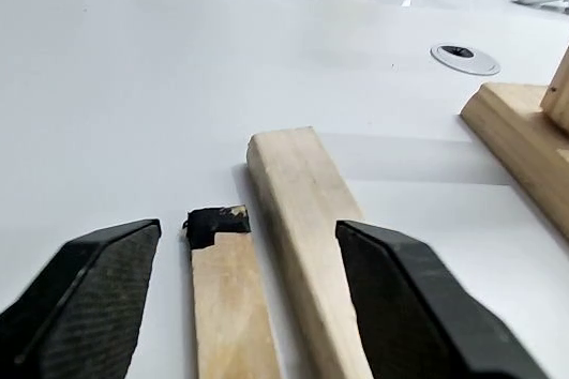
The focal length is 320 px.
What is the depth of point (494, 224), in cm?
15.7
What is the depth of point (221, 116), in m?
0.204
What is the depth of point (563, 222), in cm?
15.6
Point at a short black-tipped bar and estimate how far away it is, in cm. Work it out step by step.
Position in the image: (225, 334)
Edge pixels: (194, 328), (270, 322)
Size in the image = sqrt((270 - 194)**2 + (328 - 322)**2) = 76 px
Real size ~ 2.5 cm
Distance = focal length * real size / size in the image = 320 * 2.5 / 76 = 10.5 cm
